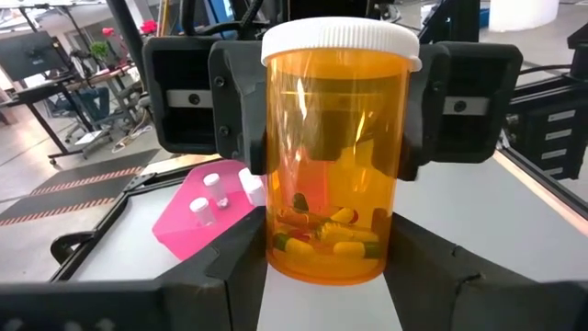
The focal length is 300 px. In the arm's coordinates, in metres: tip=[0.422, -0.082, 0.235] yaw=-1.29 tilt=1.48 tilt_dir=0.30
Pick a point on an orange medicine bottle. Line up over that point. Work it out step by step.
Orange medicine bottle: pixel (340, 61)
Spot straight below the gripper: (324, 220)
Gap right in the image ≈ 0.013 m
Gap up in the image ≈ -0.013 m, ignoring height (the point only appears above the landing spot because of the viewpoint)
Image right, in the arm's axes = (cos(yaw), sin(yaw)) = (cos(-1.29), sin(-1.29)) = (0.277, -0.961)
Image up, in the arm's axes = (-sin(yaw), cos(yaw)) = (0.961, 0.277)
Move = gap right · image right + gap up · image up = 0.013 · (0.277, -0.961) + (-0.013) · (0.961, 0.277) = (-0.009, -0.016) m
Target = tip + move = (0.422, -0.082) + (-0.009, -0.016) = (0.413, -0.098) m
Length of the move = √((-0.009)² + (-0.016)²) = 0.018 m
Lined up already (within 0.02 m)? 0.018 < 0.02, so yes
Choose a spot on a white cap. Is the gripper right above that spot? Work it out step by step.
White cap: pixel (319, 32)
Spot straight below the gripper: (324, 220)
Gap right in the image ≈ 0.009 m
Gap up in the image ≈ -0.011 m, ignoring height (the point only appears above the landing spot because of the viewpoint)
Image right, in the arm's axes = (cos(yaw), sin(yaw)) = (cos(-1.29), sin(-1.29)) = (0.277, -0.961)
Image up, in the arm's axes = (-sin(yaw), cos(yaw)) = (0.961, 0.277)
Move = gap right · image right + gap up · image up = 0.009 · (0.277, -0.961) + (-0.011) · (0.961, 0.277) = (-0.008, -0.012) m
Target = tip + move = (0.422, -0.082) + (-0.008, -0.012) = (0.414, -0.094) m
Length of the move = √((-0.008)² + (-0.012)²) = 0.014 m
Lined up (within 0.02 m)? 0.014 < 0.02, so yes
